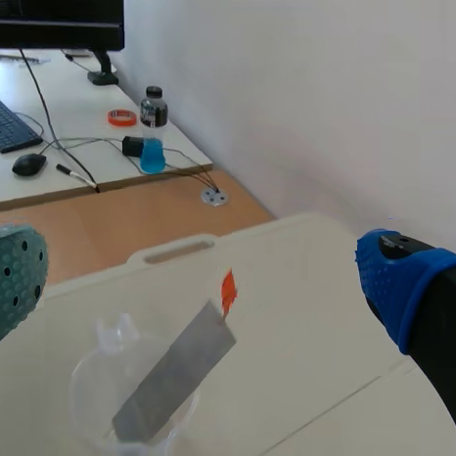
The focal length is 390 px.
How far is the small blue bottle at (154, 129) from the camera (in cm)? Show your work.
True span: about 22.6 cm
Edges: (154, 86), (154, 172)
Span in pixels = 172 - 86 = 86 px
Depth = focal length * true span / span in pixels = 390 * 22.6 / 86 = 102.5 cm
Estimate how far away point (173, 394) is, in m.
0.30
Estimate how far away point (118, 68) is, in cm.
159.7
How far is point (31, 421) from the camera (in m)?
0.33
